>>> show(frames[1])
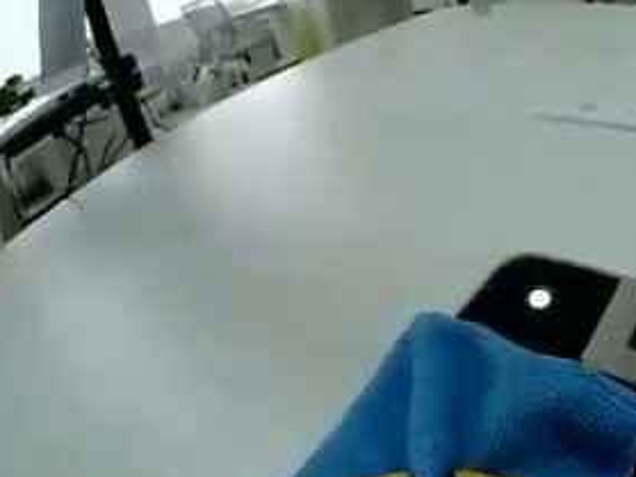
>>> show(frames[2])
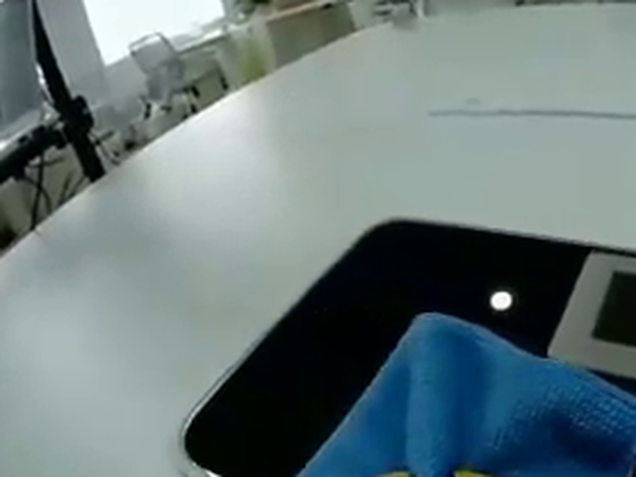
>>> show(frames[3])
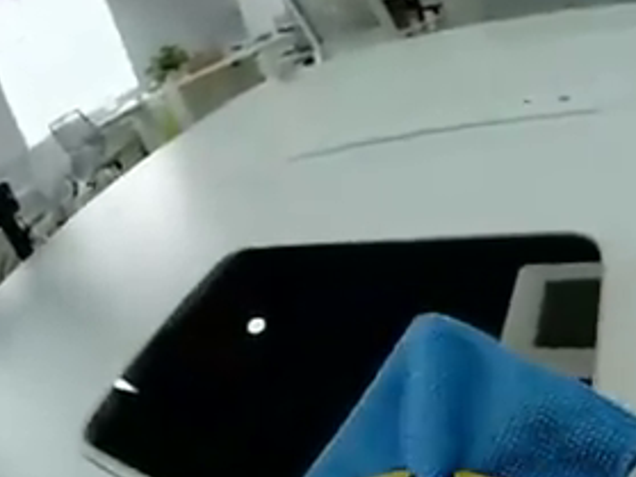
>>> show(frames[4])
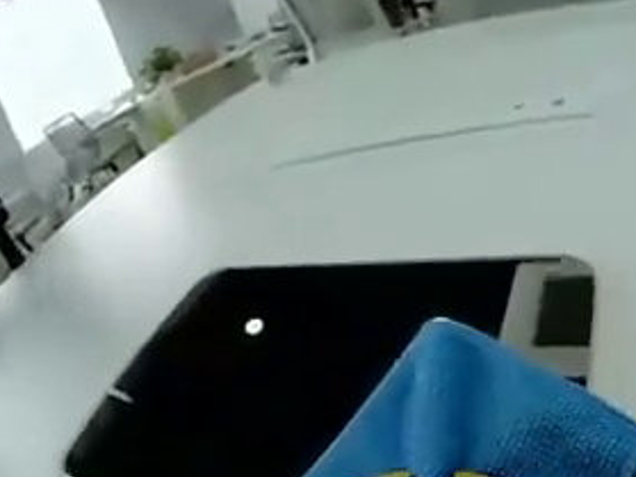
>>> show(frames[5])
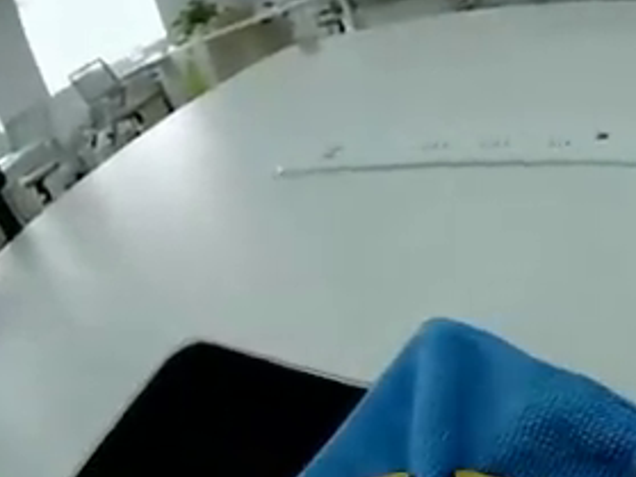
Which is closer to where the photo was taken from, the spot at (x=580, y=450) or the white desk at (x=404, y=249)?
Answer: The spot at (x=580, y=450) is closest.
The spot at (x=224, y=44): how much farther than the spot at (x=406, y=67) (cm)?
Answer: My estimate is 300 cm.
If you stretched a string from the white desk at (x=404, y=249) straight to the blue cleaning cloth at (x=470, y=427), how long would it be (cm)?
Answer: My estimate is 13 cm.
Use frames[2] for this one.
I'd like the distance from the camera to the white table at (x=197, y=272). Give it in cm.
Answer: The white table at (x=197, y=272) sits about 29 cm away.
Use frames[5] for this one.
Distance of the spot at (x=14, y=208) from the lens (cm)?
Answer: Roughly 78 cm from the viewpoint.
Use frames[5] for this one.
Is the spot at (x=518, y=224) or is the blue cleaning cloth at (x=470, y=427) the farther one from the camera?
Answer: the spot at (x=518, y=224)
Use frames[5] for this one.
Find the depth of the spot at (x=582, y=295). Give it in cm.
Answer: It's roughly 17 cm from the lens.
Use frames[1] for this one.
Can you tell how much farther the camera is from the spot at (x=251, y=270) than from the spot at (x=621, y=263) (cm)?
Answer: I'd say 8 cm.
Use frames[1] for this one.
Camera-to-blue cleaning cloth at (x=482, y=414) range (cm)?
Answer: Its depth is about 11 cm.
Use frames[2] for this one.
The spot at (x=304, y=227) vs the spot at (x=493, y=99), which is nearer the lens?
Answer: It looks like the spot at (x=304, y=227) is nearer.
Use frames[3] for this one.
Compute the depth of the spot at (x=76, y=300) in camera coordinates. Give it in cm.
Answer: Approximately 39 cm.
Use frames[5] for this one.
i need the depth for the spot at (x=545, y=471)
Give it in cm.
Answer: Estimated at 10 cm.
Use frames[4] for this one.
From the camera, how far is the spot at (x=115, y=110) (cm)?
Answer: Maybe 417 cm.
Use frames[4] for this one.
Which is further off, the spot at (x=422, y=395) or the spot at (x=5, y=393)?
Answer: The farther one is the spot at (x=5, y=393).
